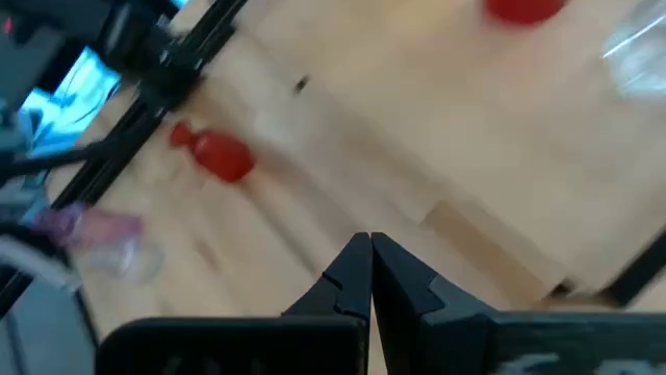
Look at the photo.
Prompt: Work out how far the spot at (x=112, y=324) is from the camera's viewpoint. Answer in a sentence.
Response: From the lens, the spot at (x=112, y=324) is about 511mm away.

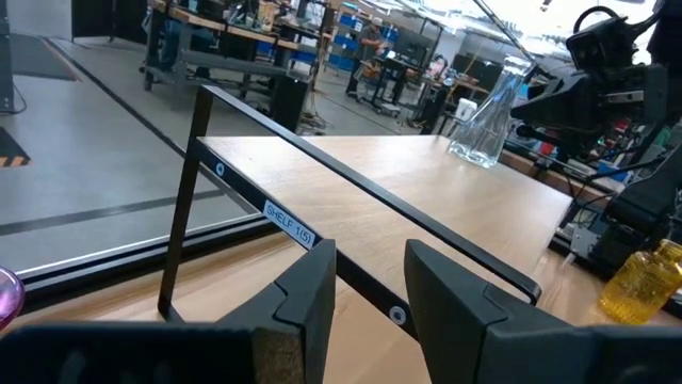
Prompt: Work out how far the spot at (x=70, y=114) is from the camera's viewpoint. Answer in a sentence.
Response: From the lens, the spot at (x=70, y=114) is about 2455mm away.

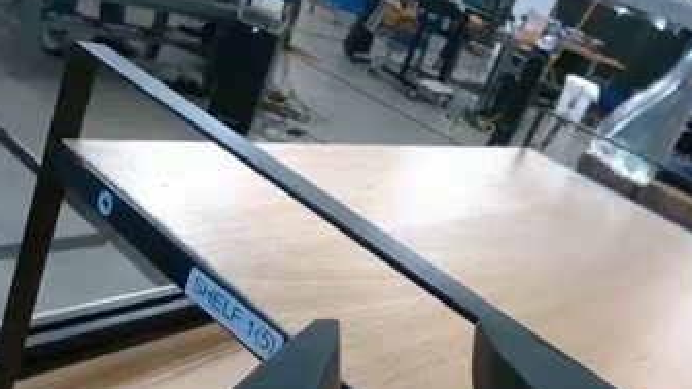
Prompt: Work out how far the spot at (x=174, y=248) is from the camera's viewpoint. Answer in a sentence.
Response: From the lens, the spot at (x=174, y=248) is about 185mm away.

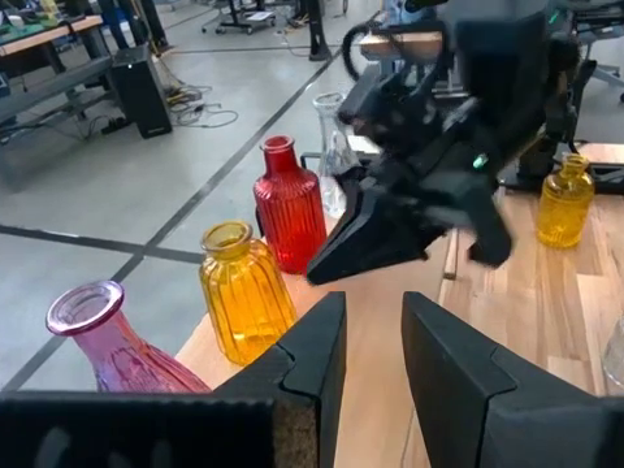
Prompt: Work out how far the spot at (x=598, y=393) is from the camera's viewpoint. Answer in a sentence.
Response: From the lens, the spot at (x=598, y=393) is about 410mm away.

